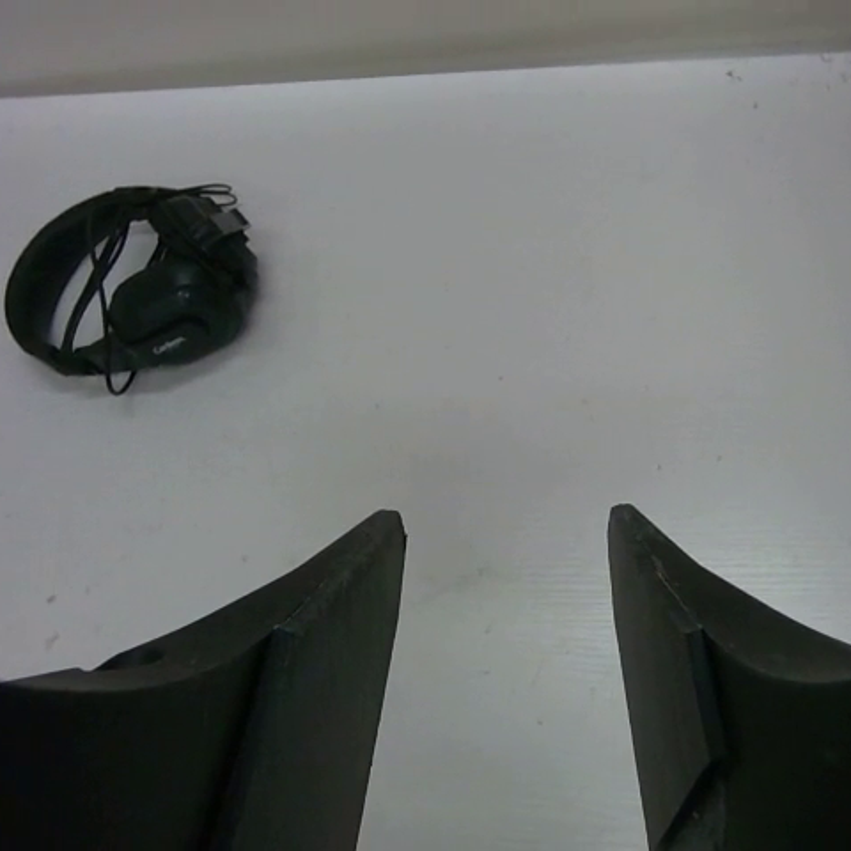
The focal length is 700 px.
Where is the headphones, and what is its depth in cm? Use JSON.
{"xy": [181, 309], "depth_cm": 47.3}
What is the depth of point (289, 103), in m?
0.639
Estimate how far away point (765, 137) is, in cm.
55.1
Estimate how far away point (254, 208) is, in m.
0.583
